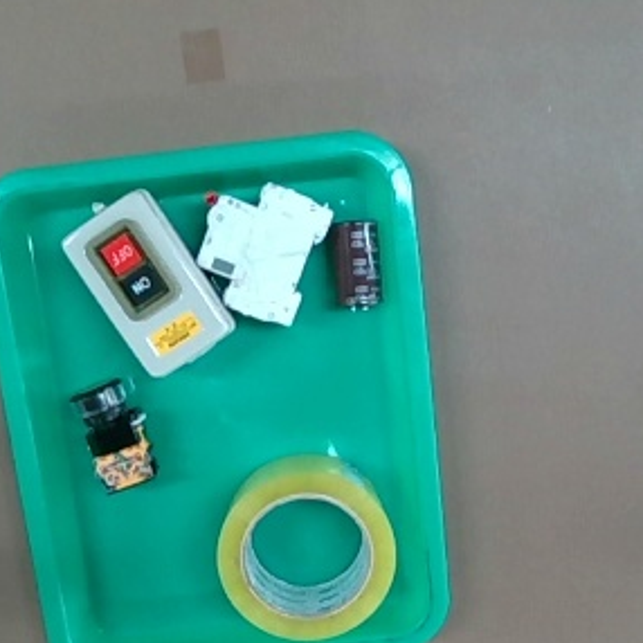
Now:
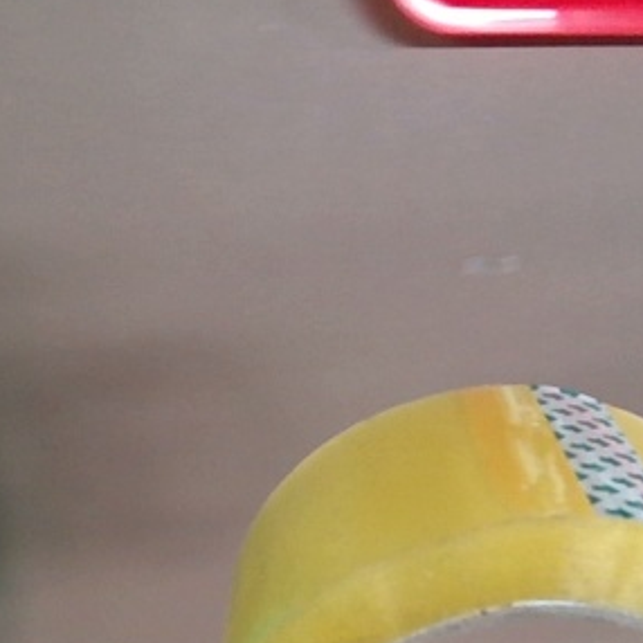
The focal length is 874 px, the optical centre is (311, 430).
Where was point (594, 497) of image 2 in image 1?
out of view
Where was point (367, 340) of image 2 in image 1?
out of view
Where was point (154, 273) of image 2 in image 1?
[616, 316]
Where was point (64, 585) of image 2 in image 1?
[514, 568]
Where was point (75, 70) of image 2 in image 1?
[577, 164]
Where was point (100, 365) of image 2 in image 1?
[567, 387]
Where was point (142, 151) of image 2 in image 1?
[618, 223]
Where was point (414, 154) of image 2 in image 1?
out of view
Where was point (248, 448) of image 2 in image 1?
out of view
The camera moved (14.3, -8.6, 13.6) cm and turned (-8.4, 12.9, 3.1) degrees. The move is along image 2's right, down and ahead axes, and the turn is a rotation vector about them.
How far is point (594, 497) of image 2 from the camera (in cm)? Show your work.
In image 1: out of view, so can't triangulate
Depth by eye: about 12.6 cm
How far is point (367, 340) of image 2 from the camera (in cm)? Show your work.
In image 1: out of view, so can't triangulate
Depth by eye: about 48.7 cm
